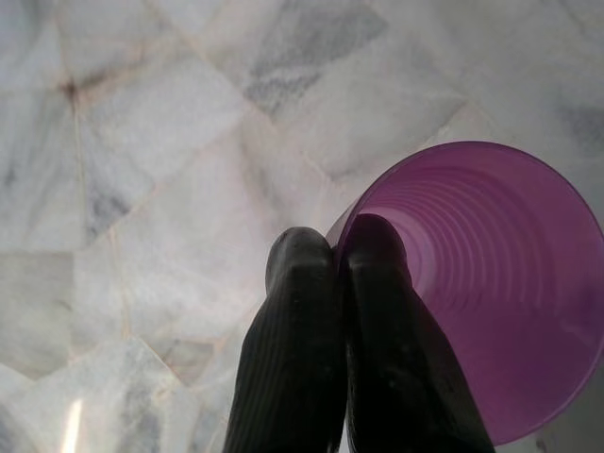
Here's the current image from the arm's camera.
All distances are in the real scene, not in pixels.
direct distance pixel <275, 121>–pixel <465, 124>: 12.4 in.
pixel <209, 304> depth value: 27.4 in.
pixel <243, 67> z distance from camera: 26.6 in.
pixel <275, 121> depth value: 26.2 in.
